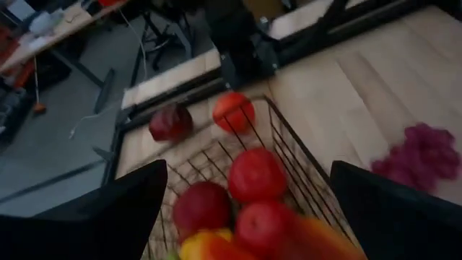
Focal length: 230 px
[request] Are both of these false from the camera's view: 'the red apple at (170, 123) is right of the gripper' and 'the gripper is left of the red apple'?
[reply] yes
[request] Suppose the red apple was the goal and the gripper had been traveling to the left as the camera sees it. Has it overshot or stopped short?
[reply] stopped short
